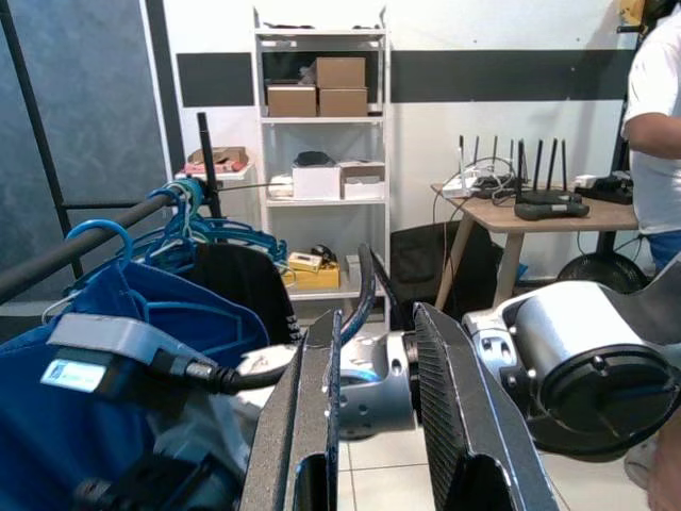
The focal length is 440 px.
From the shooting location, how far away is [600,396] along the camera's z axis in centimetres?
22.5

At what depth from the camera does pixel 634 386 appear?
0.221 metres

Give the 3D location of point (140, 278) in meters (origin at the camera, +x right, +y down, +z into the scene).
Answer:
(-0.214, 0.025, 0.454)

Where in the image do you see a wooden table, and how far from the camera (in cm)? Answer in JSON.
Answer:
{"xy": [553, 224], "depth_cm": 117.1}

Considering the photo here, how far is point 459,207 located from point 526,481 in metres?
1.390

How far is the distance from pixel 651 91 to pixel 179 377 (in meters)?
1.204

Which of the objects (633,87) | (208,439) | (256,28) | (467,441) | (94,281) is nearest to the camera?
(467,441)

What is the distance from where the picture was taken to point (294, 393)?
0.258ft

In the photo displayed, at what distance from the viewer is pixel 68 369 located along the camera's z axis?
19.5cm

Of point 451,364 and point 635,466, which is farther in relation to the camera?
point 635,466

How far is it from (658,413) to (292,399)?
24.8cm

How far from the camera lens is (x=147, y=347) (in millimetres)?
198

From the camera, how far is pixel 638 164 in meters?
1.101

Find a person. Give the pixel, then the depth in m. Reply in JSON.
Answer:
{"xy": [660, 118], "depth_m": 0.969}

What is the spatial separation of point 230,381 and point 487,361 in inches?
5.79

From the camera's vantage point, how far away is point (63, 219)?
31.61 inches

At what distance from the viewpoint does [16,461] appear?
13.99 inches

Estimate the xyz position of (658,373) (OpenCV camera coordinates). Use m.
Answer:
(0.161, 0.060, 0.218)

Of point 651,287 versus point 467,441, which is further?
point 651,287
